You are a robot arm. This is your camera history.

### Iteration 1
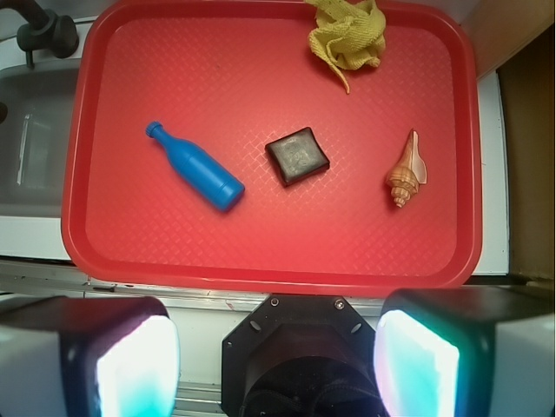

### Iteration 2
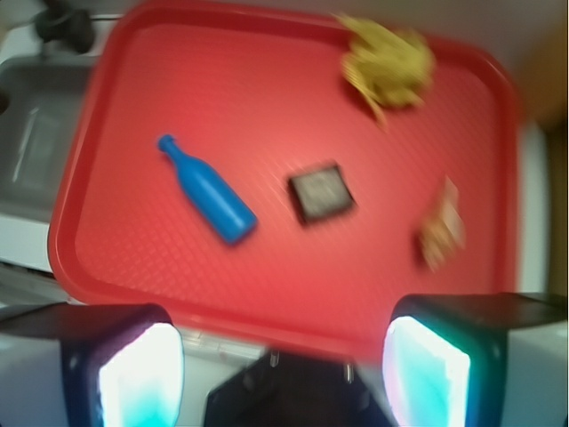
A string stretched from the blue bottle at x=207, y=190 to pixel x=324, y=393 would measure 20.0 centimeters.
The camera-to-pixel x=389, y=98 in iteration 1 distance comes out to 31.6 centimeters.
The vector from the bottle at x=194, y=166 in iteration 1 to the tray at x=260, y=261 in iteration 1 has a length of 12.0 centimeters.
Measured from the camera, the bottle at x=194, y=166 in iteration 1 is 29.1 centimeters away.
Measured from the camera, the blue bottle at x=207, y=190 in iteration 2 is 26.9 centimeters away.
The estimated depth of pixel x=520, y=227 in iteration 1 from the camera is 29.5 centimeters.
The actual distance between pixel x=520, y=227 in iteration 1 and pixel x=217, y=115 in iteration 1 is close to 36.0 centimeters.
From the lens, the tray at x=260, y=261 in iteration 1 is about 30.4 centimeters away.
